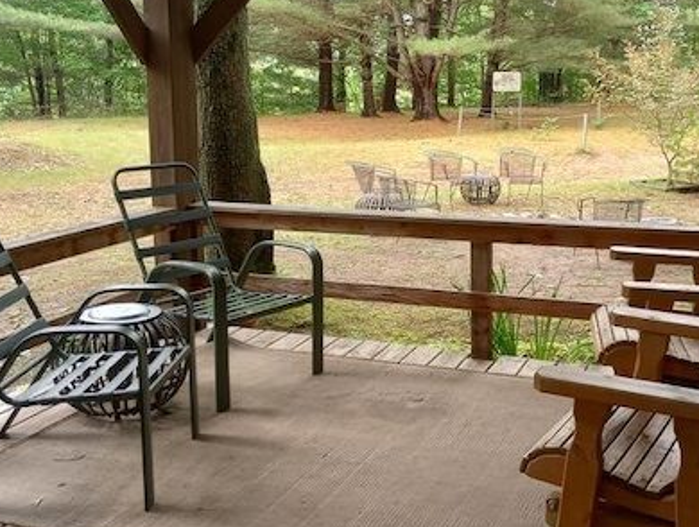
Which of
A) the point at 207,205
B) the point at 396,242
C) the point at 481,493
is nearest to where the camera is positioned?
the point at 481,493

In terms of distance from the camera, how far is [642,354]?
98.0 inches

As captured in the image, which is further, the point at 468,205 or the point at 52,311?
the point at 468,205

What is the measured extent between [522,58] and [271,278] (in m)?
10.8

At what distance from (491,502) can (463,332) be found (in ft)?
13.2

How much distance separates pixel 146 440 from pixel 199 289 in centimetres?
168

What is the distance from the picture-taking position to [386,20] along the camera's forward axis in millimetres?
14889

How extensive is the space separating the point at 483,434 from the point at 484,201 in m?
7.82

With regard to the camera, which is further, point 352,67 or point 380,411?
point 352,67

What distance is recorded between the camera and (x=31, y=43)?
44.8 feet

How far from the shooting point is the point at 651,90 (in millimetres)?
10898

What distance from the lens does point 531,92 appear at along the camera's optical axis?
59.6 feet

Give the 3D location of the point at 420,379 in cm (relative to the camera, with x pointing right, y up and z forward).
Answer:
(32, -52, 393)

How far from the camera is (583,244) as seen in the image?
3.79m

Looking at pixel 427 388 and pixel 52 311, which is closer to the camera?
pixel 427 388

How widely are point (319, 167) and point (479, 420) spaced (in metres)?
9.48

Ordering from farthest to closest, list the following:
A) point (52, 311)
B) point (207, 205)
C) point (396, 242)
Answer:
point (396, 242)
point (52, 311)
point (207, 205)

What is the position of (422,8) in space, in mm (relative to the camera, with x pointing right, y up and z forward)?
(1191, 4184, 14057)

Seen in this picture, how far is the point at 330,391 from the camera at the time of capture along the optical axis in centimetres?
378

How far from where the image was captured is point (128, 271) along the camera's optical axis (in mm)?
8064

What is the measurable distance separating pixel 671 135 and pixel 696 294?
9.09 meters

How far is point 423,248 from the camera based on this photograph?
923 cm

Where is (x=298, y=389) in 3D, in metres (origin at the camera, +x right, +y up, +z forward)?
(-0.22, -0.55, 3.81)
